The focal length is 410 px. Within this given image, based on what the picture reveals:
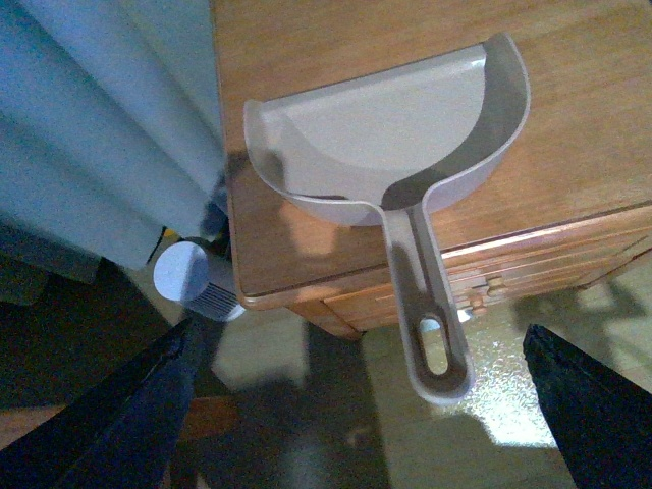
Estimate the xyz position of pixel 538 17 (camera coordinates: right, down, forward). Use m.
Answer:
(0.186, -0.204, 0.352)

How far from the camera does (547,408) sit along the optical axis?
3.70 inches

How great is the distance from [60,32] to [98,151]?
0.628 feet

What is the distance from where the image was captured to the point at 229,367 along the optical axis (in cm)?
80.0

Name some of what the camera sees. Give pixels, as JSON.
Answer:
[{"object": "dustpan handle", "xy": [428, 337]}]

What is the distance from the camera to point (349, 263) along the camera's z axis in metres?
0.316

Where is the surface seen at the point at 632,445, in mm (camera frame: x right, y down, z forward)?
(51, 33, 68)

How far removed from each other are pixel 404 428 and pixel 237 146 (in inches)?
21.66

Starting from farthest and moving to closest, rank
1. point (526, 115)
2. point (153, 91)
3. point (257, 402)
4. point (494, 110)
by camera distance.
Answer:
1. point (257, 402)
2. point (153, 91)
3. point (494, 110)
4. point (526, 115)

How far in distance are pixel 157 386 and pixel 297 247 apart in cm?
25.5

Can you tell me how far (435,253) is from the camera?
227 millimetres

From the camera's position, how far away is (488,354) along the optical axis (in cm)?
68.5

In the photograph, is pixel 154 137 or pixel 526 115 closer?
pixel 526 115

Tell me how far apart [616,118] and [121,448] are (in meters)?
0.375

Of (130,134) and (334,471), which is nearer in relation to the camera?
(130,134)

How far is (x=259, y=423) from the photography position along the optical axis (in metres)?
0.755

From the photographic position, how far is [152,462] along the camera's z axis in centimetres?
7.8

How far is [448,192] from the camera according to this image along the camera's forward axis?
27.0 cm
